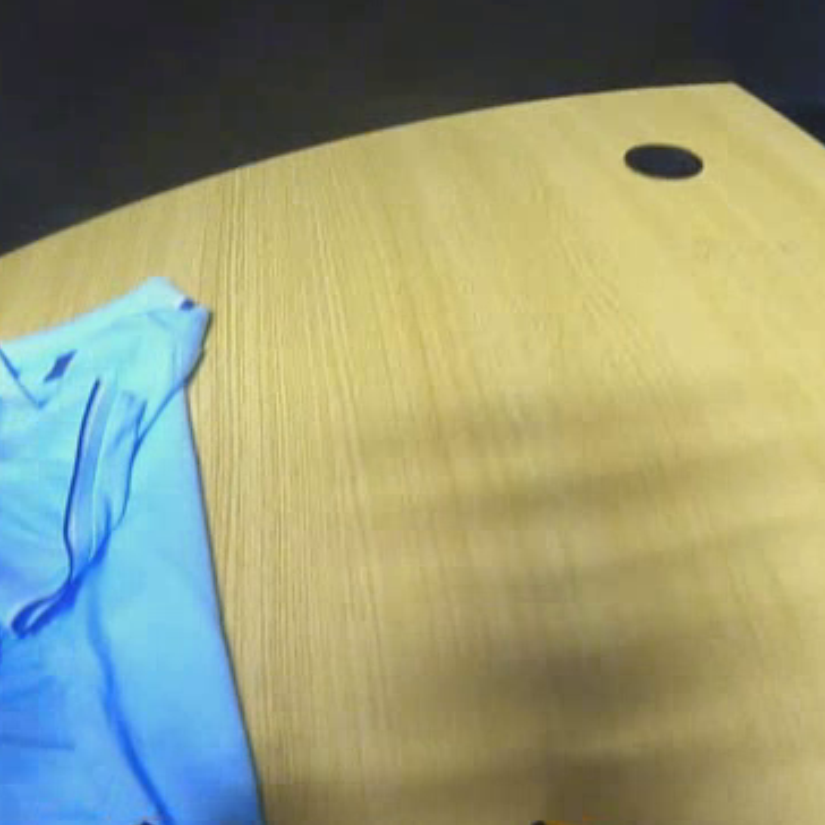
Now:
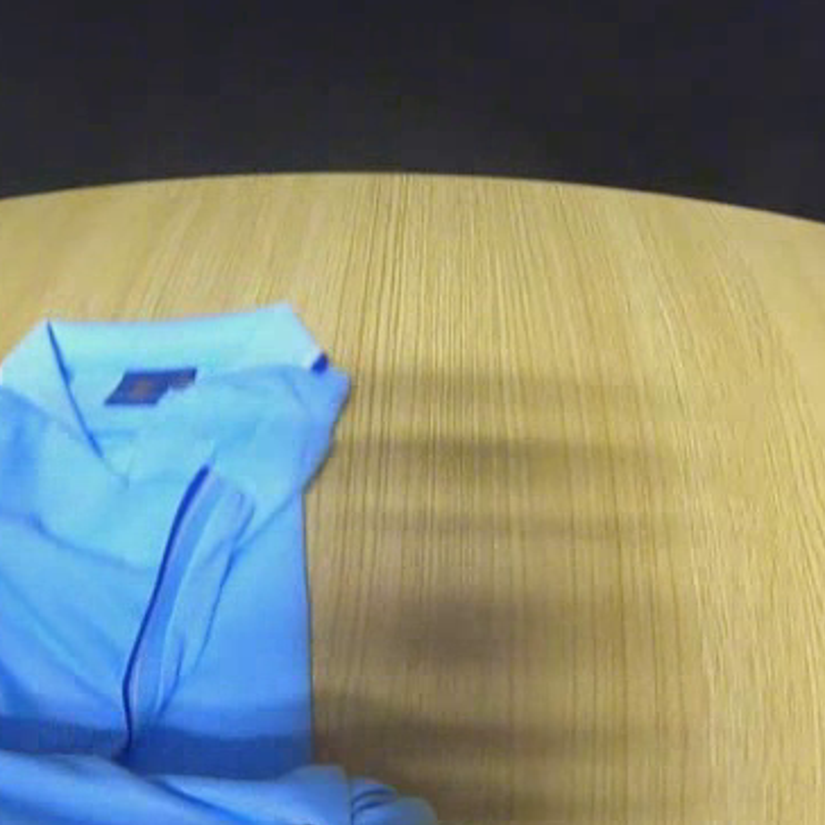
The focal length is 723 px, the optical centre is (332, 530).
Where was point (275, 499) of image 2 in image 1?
[160, 394]
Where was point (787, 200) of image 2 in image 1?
[550, 82]
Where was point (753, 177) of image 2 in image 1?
[509, 74]
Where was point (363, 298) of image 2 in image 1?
[217, 258]
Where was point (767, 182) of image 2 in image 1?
[523, 73]
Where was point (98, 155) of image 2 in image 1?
[5, 226]
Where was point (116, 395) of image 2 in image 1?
[52, 374]
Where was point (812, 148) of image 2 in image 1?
[541, 31]
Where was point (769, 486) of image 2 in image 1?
[549, 279]
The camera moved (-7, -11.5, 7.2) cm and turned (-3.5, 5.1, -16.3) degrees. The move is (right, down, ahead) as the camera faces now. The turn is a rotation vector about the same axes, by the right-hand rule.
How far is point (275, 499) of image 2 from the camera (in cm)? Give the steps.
Same point in image 1: (160, 394)
Lens distortion: too large to triangulate
Estimated depth ≈ 28.6 cm
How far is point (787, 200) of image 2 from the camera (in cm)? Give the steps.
Same point in image 1: (550, 82)
Lens distortion: too large to triangulate
Estimated depth ≈ 38.2 cm
